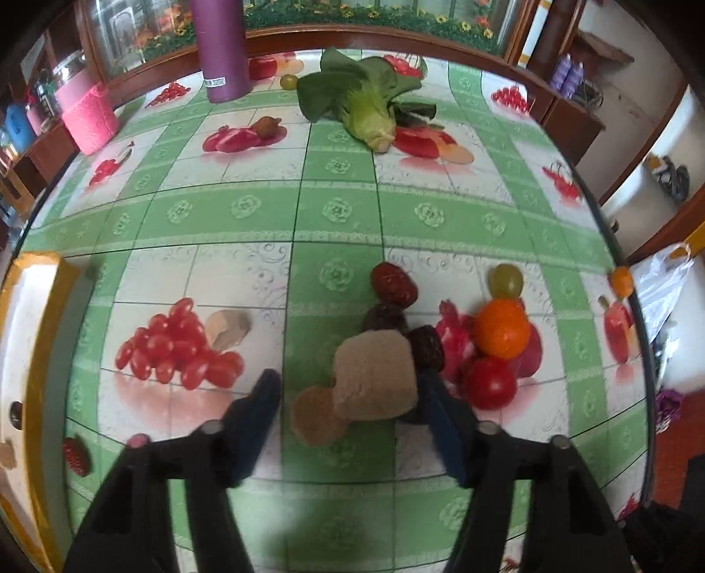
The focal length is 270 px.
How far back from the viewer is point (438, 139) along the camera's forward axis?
0.765 ft

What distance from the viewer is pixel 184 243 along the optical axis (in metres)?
0.162

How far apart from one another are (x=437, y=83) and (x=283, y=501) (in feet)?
1.628

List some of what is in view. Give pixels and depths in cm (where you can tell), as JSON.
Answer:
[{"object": "pink cup", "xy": [90, 116]}, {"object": "red date", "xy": [76, 457]}, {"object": "yellow-rimmed tray", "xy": [26, 351]}, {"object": "red tomato", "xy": [490, 381], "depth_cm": 11.9}, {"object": "purple cylinder", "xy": [220, 49]}, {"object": "tan round chunk", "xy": [375, 373], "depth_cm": 10.3}]

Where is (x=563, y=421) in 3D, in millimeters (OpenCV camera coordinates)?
(152, 83, 132)

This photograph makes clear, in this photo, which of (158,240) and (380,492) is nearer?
(380,492)

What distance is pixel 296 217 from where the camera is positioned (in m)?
0.176

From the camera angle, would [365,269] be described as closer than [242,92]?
Yes

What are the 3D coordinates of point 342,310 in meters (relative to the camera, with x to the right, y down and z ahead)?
(-0.003, 0.004, 0.152)

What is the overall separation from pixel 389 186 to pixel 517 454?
0.192 m

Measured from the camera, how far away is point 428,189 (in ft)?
0.650

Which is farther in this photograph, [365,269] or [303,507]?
[365,269]

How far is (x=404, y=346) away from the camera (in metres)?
0.113

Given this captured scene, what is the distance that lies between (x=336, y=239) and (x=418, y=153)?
0.132 meters

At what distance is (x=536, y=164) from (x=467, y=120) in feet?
0.338

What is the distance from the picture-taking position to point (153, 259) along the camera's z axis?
0.512ft

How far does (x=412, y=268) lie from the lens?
0.167 meters

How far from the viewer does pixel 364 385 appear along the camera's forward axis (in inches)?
4.01
